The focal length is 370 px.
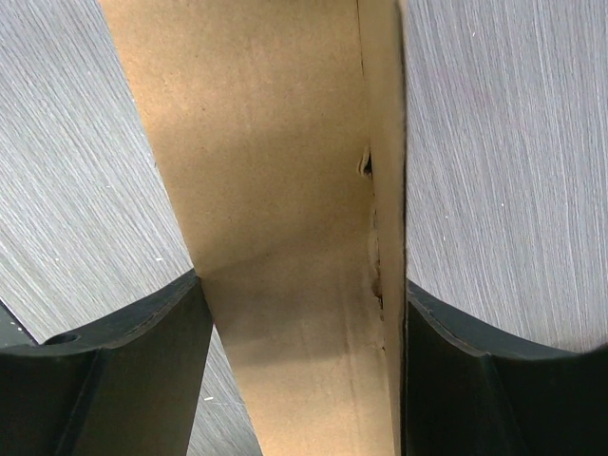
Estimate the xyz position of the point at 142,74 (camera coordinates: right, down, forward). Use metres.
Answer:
(-0.041, -0.038, 0.092)

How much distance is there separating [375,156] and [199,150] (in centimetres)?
4.8

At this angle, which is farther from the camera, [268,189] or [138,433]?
[268,189]

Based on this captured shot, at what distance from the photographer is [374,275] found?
4.83 inches

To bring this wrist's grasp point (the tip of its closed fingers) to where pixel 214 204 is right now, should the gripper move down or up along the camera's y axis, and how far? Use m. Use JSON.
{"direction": "up", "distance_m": 0.025}

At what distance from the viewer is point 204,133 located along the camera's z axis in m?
0.099

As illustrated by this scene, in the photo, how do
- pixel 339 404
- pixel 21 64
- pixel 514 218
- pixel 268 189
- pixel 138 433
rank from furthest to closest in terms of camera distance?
pixel 514 218
pixel 21 64
pixel 339 404
pixel 268 189
pixel 138 433

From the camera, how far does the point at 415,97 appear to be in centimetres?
30.3

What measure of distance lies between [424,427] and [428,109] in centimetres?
27.3

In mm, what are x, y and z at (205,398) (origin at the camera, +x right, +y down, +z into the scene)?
(-101, 172, 373)

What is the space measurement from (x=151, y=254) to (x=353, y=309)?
233 millimetres

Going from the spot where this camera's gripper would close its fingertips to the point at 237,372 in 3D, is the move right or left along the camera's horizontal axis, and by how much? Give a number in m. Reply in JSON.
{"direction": "left", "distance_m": 0.023}

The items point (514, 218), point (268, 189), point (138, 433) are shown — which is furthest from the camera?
point (514, 218)

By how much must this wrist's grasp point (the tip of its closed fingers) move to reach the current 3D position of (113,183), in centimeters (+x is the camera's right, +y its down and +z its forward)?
(-14.5, -5.2, 13.6)

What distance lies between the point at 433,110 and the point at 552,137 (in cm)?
12.4

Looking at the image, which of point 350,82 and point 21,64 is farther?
point 21,64

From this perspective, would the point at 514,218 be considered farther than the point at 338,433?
Yes

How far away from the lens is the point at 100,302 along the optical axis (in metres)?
0.317

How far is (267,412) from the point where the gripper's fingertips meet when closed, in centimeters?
5.8

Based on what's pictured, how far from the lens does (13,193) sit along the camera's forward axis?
27.5 cm

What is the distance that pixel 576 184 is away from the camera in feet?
1.184

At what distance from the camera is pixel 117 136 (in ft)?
0.900

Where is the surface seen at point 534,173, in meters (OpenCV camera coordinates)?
(0.216, -0.051, 0.348)

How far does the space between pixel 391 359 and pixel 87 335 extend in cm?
9.1

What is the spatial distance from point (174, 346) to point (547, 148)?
1.218 ft

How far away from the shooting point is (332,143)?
10.3 centimetres

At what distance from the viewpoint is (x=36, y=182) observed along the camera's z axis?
0.276 m
